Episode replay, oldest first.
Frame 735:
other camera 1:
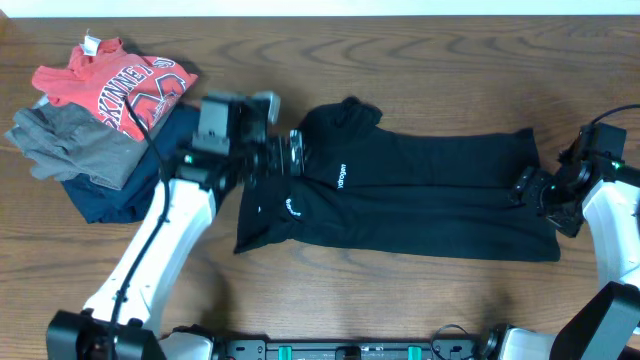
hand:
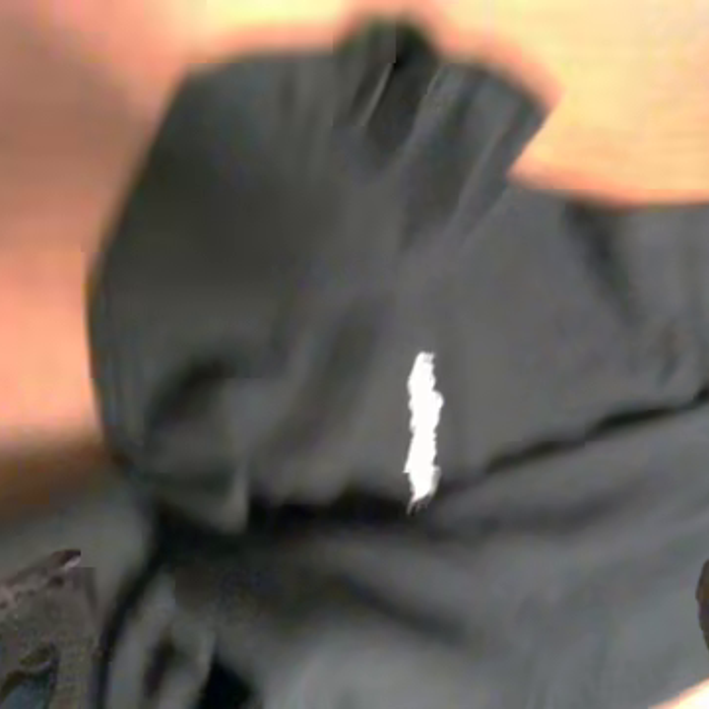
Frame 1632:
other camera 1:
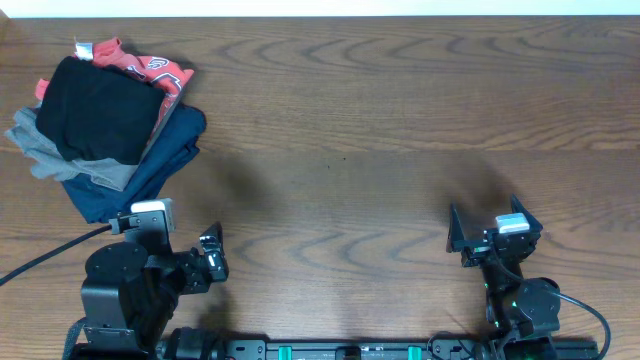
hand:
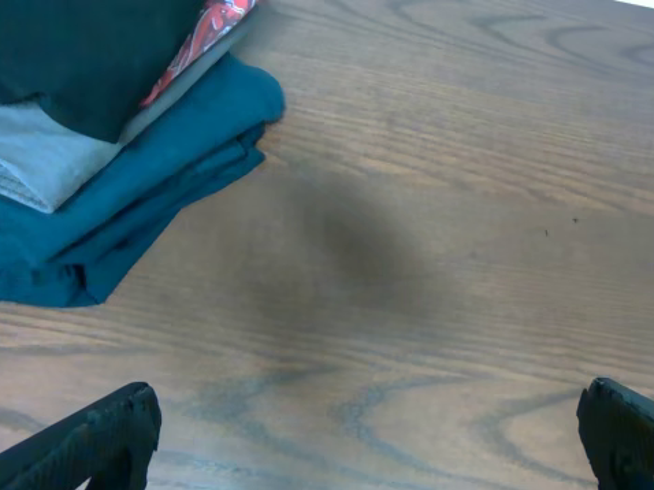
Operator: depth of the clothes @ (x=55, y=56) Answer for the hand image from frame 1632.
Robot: The camera depth at the clothes @ (x=55, y=56) is 24.6 cm.
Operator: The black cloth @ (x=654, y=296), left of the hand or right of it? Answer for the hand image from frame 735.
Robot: Relative to the gripper, the black cloth @ (x=654, y=296) is on the right.
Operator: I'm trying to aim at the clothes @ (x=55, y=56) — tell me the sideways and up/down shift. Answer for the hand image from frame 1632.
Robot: To aim the arm at the clothes @ (x=55, y=56), jog it 17.6 cm left and 5.9 cm up.
